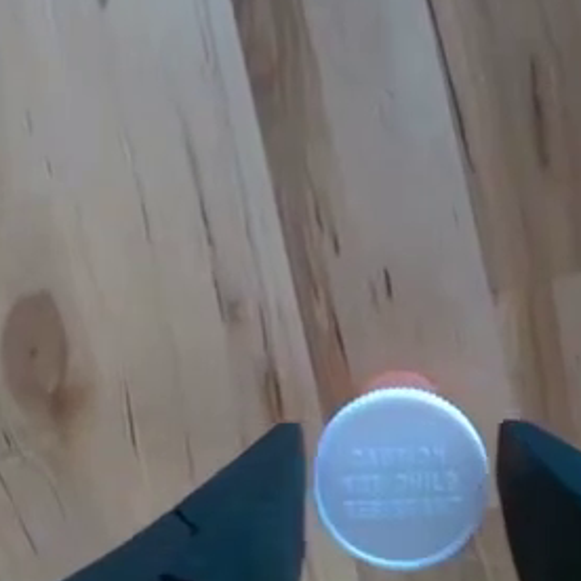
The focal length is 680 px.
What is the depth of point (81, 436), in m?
0.162
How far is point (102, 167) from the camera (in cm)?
16.0
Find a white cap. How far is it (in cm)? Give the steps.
Pixel: (403, 459)
Endpoints: (401, 388), (401, 569)
Size in the image = 569 − 388 = 181 px
True size ≈ 2.6 cm
Depth = focal length × true size ÷ size in the image = 680 × 2.6 ÷ 181 = 9.8 cm
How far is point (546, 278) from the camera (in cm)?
15.4
